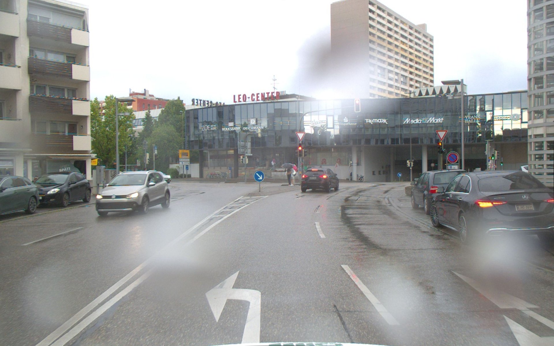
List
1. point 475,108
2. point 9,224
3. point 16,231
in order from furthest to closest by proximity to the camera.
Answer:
1. point 475,108
2. point 9,224
3. point 16,231

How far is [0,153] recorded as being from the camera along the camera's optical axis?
82.4ft

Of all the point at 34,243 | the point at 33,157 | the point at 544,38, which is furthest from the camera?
the point at 33,157

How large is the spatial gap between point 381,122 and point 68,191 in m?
58.5

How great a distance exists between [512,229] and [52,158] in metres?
36.1

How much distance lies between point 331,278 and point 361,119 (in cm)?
6874

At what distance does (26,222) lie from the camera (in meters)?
15.2

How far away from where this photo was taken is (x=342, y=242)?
9.81 m

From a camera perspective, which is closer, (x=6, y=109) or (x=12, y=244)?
(x=12, y=244)

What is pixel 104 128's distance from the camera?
47955mm

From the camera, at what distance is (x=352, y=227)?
12.3m

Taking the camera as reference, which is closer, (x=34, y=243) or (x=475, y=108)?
(x=34, y=243)

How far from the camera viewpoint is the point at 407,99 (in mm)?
73145

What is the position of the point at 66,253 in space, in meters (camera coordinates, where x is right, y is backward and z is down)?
(-4.12, -8.94, 1.52)

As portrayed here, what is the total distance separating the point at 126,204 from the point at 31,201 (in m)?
4.17

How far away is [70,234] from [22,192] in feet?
22.9

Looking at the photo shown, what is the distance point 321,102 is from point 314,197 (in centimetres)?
5176

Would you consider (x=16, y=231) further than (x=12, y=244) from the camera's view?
Yes

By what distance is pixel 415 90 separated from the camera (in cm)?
7959

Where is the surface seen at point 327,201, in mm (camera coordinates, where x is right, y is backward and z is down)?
(2140, -21547, 1382)

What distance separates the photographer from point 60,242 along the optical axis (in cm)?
1040

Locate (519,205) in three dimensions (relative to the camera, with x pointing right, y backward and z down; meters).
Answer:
(4.46, -8.71, 0.63)
